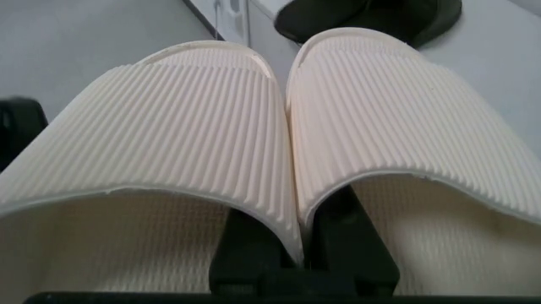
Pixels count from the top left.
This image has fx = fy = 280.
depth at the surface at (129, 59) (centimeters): 137.3
